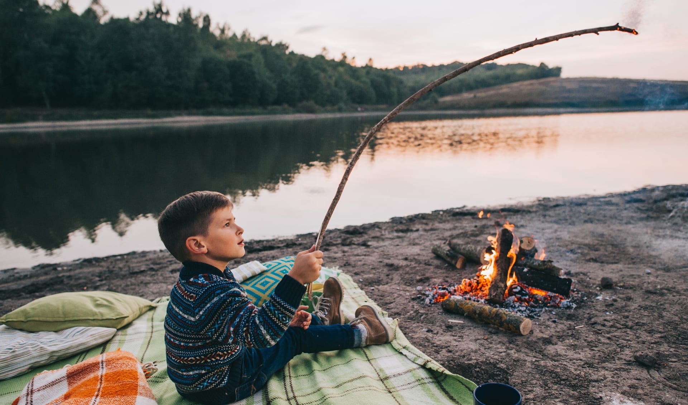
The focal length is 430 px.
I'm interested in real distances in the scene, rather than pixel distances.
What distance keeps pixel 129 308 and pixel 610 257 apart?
582 centimetres

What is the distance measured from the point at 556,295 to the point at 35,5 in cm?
6499

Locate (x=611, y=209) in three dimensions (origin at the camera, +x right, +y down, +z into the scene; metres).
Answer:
(5.39, 0.14, 8.62)

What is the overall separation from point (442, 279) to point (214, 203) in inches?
135

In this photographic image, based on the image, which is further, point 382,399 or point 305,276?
point 382,399

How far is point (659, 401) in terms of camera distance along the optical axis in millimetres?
2762

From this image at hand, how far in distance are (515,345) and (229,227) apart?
8.46 feet

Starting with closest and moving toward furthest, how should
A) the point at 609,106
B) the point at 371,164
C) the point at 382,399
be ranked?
the point at 382,399 → the point at 371,164 → the point at 609,106

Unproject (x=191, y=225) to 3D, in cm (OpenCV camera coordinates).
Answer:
(-85, 13, 240)

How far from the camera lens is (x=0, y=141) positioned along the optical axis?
2748 cm

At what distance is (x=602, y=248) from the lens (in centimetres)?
605

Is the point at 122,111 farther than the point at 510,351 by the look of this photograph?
Yes

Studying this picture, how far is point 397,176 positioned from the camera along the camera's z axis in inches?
587

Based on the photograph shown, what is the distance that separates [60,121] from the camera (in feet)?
133

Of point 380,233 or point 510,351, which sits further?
point 380,233

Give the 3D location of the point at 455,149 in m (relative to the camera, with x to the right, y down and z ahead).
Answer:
(5.83, -2.74, 22.27)

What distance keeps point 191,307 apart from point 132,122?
47892 mm

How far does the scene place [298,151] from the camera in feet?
73.0

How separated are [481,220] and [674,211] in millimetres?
3266

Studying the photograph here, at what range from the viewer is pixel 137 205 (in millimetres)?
11219

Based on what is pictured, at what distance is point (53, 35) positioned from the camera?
168ft

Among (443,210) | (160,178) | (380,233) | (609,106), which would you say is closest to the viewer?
(380,233)

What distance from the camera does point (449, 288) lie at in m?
4.78
